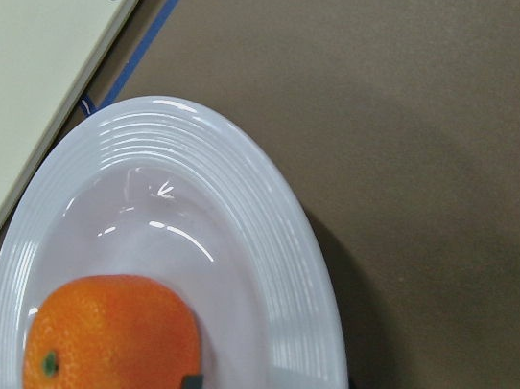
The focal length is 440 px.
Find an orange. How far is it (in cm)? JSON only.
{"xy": [106, 331], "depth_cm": 16.3}
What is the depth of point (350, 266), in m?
0.17
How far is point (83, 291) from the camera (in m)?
0.18
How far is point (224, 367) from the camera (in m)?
0.18
